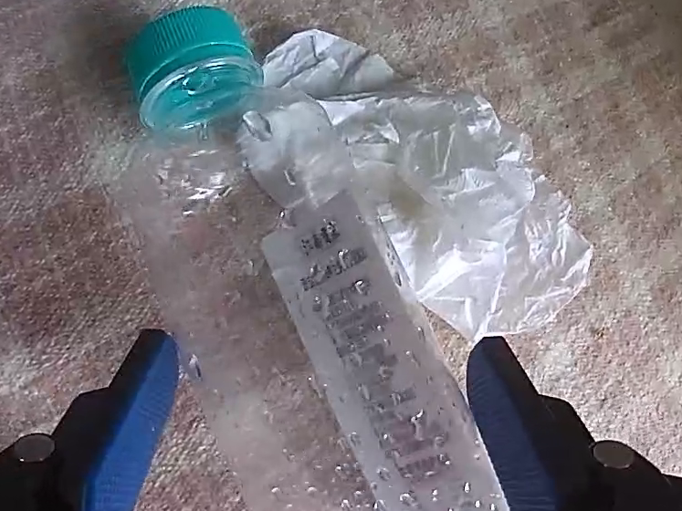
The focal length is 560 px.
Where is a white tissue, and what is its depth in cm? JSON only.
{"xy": [492, 252], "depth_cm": 15.1}
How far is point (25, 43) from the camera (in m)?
0.15
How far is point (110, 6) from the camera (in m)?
0.16
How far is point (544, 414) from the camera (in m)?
0.09
